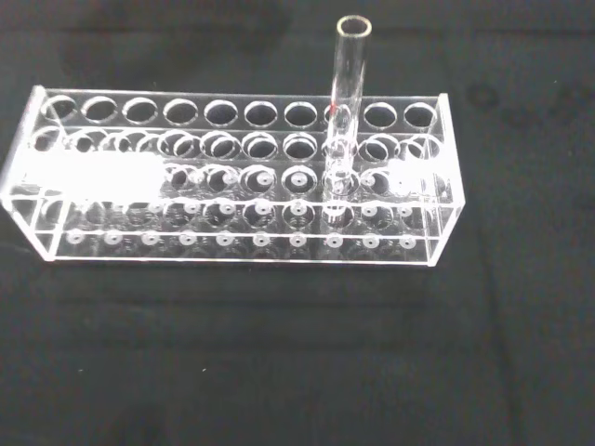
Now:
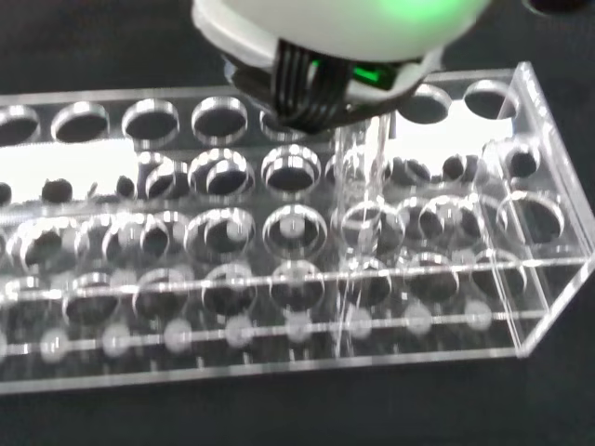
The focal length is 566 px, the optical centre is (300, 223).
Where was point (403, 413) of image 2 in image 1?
[354, 293]
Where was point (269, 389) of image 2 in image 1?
[276, 273]
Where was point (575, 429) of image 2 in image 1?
[454, 310]
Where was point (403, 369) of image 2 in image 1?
[358, 268]
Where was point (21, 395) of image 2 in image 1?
[130, 264]
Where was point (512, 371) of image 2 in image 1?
[424, 275]
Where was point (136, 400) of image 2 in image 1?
[198, 272]
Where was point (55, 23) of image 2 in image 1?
out of view
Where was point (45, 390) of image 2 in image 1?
[144, 263]
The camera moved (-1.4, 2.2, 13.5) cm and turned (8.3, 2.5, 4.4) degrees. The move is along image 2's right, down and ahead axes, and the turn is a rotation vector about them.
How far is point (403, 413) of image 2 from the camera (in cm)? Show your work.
Match in image 1: (354, 293)
Lens distortion: small
Corrected for the turn = (354, 293) rotated by (-8.3, -2.5, -4.4) degrees = (339, 374)
Disparity in x = 339 - 403 = -64 px
Pixels from centre = 339 - 300 = 39 px
Depth = (focal length · move right - pixels from centre · move ahead) / disparity = (566 · (-1.4) - 39 · 13.5) / (-64) = (-792.4 - 526.5) / (-64) = -1318.9 / (-64) = 20.6 cm
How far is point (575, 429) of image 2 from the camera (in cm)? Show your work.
Match in image 1: (454, 310)
Lens distortion: small
Corrected for the turn = (454, 310) rotated by (-8.3, -2.5, -4.4) degrees = (442, 383)
Disparity in x = 442 - 575 = -133 px
Pixels from centre = 442 - 300 = 142 px
Depth = (focal length · move right - pixels from centre · move ahead) / disparity = (566 · (-1.4) - 142 · 13.5) / (-133) = (-792.4 - 1917) / (-133) = -2709.4 / (-133) = 20.4 cm
